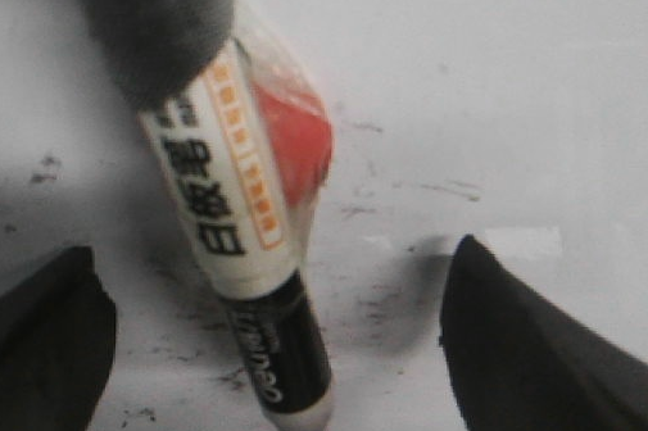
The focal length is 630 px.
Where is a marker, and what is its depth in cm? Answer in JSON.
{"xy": [207, 134], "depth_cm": 8.3}
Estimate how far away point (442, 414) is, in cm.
15.4
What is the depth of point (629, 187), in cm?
12.3
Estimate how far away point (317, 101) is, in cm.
10.7
